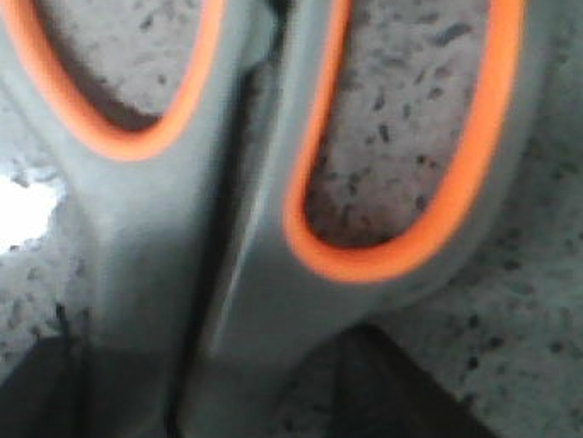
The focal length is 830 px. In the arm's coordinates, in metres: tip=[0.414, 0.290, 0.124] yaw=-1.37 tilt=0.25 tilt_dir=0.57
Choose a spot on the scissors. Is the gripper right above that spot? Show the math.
Scissors: at (155, 237)
Going straight down, the gripper lands at: (215, 393)
Gap right in the image ~ -0.007 m
Gap up in the image ~ 0.023 m
Image right, in the arm's axes = (cos(yaw), sin(yaw)) = (cos(-1.37), sin(-1.37)) = (0.199, -0.980)
Image up, in the arm's axes = (-sin(yaw), cos(yaw)) = (0.980, 0.199)
Move = gap right * image right + gap up * image up = -0.007 * (0.199, -0.980) + 0.023 * (0.980, 0.199) = (0.021, 0.011) m
Target = tip + move = (0.414, 0.290) + (0.021, 0.011) = (0.435, 0.301) m
Length of the move = sqrt(0.021**2 + 0.011**2) = 0.024 m
Lined up (within 0.02 m)? 0.024 >= 0.02, so no
